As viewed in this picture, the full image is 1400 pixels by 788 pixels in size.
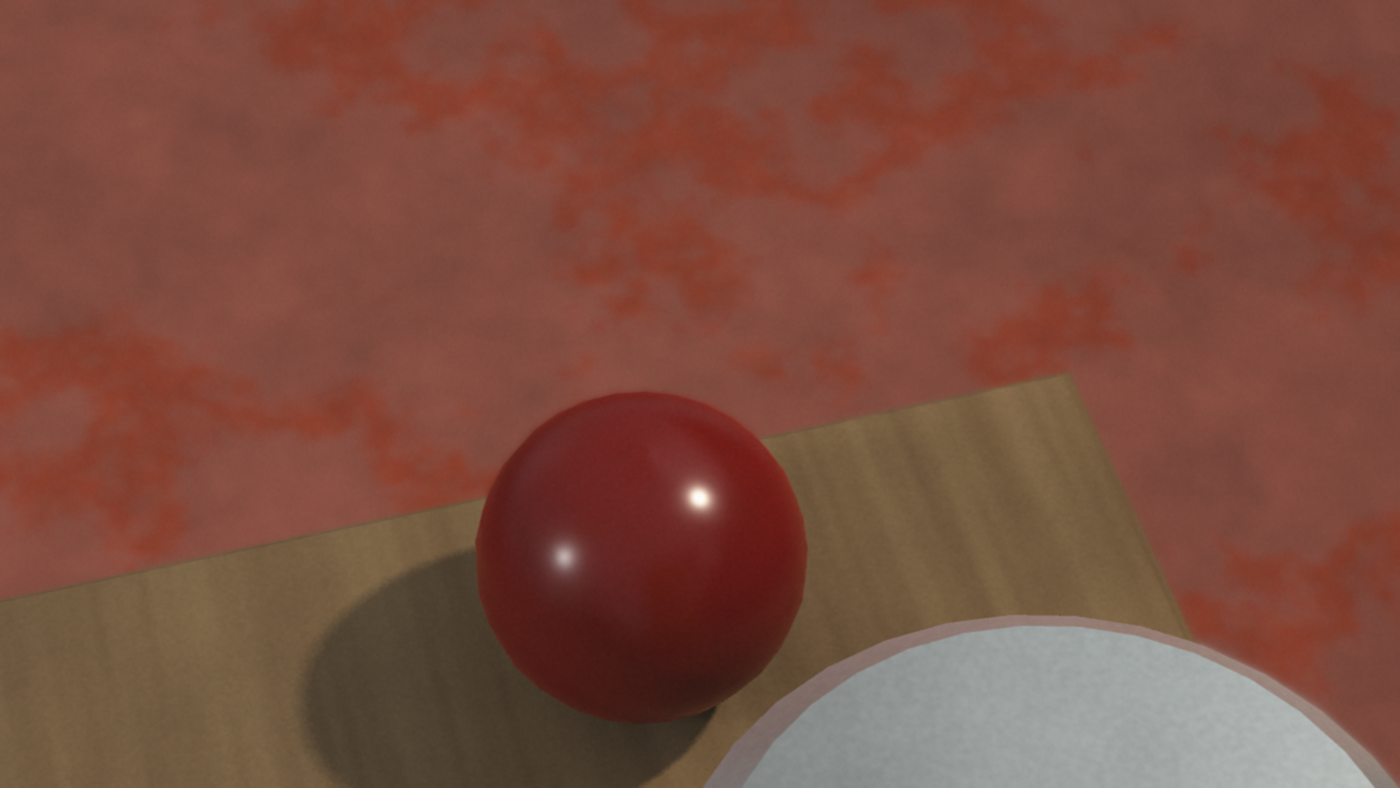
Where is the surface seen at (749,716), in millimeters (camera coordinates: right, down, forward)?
(7, 43, 397)

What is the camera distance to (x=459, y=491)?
1.407 m

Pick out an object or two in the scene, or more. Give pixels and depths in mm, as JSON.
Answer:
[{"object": "ball", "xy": [641, 557], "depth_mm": 365}]

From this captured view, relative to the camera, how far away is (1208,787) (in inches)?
9.71

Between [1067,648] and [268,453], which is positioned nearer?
[1067,648]

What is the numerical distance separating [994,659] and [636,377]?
1.199m

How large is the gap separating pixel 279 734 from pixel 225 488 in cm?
102.6

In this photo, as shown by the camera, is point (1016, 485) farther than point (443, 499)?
No

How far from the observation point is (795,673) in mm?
401

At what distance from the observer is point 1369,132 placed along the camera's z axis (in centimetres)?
156.1

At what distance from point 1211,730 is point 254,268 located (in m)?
1.277

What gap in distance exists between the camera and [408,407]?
1.439m

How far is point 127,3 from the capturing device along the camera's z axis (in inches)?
63.73

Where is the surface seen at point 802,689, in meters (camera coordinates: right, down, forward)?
(0.009, 0.025, 0.257)

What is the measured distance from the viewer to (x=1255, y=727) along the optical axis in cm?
25.0

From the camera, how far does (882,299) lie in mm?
1485

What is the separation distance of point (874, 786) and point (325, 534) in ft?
0.597
